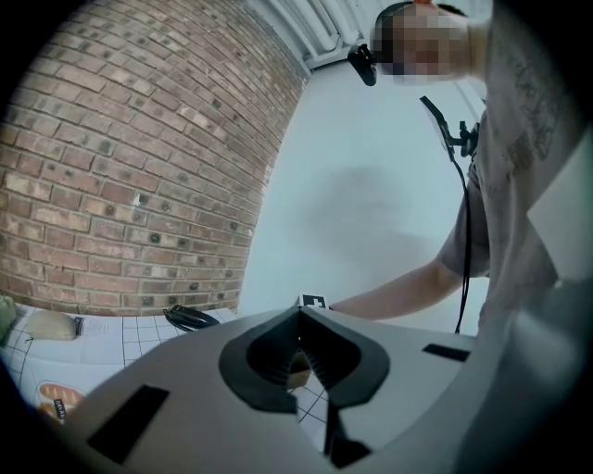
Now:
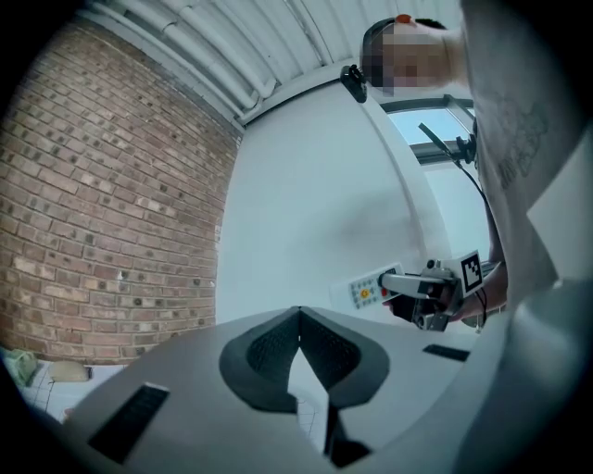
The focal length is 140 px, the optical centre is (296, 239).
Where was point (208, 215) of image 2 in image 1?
[261, 150]
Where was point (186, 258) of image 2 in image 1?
[227, 195]
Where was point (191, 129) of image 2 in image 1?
[258, 53]
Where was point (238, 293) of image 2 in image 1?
[284, 250]
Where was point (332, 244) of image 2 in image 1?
[426, 220]
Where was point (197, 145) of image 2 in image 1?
[262, 71]
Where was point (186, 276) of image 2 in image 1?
[223, 216]
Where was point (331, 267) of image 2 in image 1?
[420, 245]
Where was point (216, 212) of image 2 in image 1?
[270, 150]
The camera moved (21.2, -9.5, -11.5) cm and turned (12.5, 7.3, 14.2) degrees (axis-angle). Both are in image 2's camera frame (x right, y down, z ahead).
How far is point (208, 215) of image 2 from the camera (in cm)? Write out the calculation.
Same point in image 1: (261, 150)
Lens distortion: too large to triangulate
Depth ≈ 81.9 cm
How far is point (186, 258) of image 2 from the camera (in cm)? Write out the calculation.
Same point in image 1: (227, 195)
Lens distortion: too large to triangulate
Depth ≈ 66.1 cm
